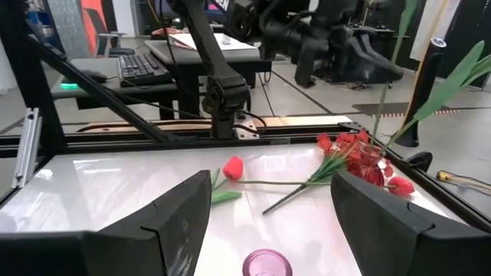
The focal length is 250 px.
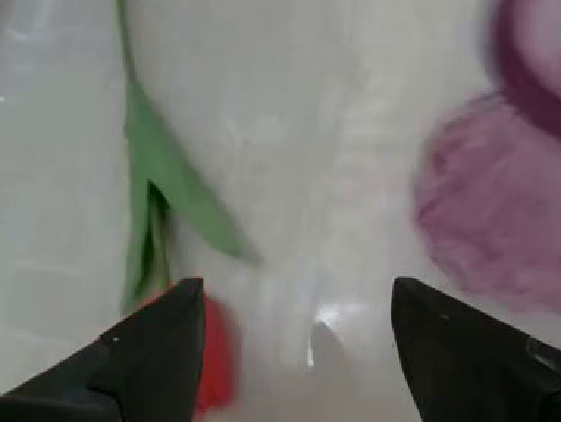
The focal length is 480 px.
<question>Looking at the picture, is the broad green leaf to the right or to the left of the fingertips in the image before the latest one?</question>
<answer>right</answer>
